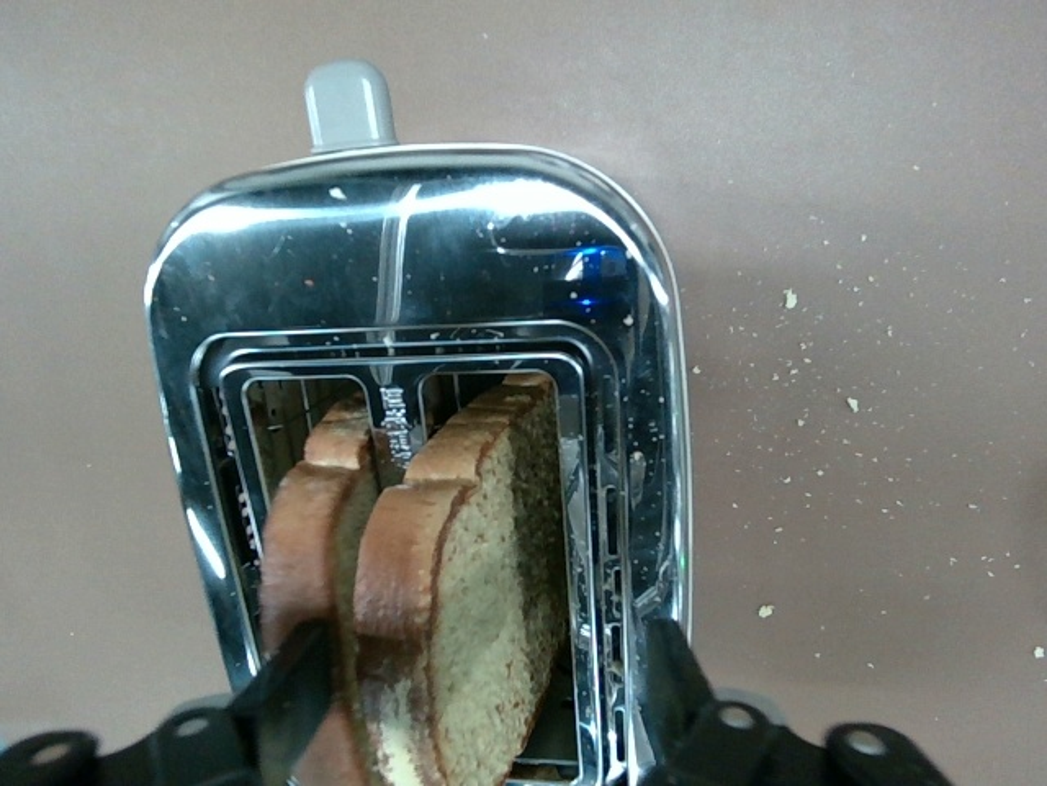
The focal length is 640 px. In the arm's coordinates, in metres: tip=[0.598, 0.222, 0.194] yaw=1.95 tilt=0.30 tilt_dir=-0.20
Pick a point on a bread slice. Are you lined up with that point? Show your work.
Bread slice: at (460, 598)
Spot straight below the gripper: (491, 632)
Offset right in the picture ≈ -0.005 m
Offset up in the picture ≈ 0.017 m
Picture right, in the arm's axes = (cos(yaw), sin(yaw)) = (cos(1.95), sin(1.95)) = (-0.370, 0.929)
Picture up, in the arm's axes = (-sin(yaw), cos(yaw)) = (-0.929, -0.370)
Move = offset right · picture right + offset up · picture up = -0.005 · (-0.370, 0.929) + 0.017 · (-0.929, -0.370) = (-0.014, -0.011) m
New position = tip + move = (0.598, 0.222) + (-0.014, -0.011) = (0.584, 0.211) m
Length of the move = √((-0.014)² + (-0.011)²) = 0.018 m
Lined up (within 0.02 m)? 0.018 < 0.02, so yes
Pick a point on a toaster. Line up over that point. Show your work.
Toaster: at (380, 271)
Spot straight below the gripper: (491, 632)
Offset right in the picture ≈ -0.028 m
Offset up in the picture ≈ 0.092 m
Picture right, in the arm's axes = (cos(yaw), sin(yaw)) = (cos(1.95), sin(1.95)) = (-0.370, 0.929)
Picture up, in the arm's axes = (-sin(yaw), cos(yaw)) = (-0.929, -0.370)
Move = offset right · picture right + offset up · picture up = -0.028 · (-0.370, 0.929) + 0.092 · (-0.929, -0.370) = (-0.075, -0.060) m
New position = tip + move = (0.598, 0.222) + (-0.075, -0.060) = (0.523, 0.162) m
Length of the move = √((-0.075)² + (-0.060)²) = 0.096 m
Lined up before moving (within 0.02 m)? 0.096 ≥ 0.02, so no
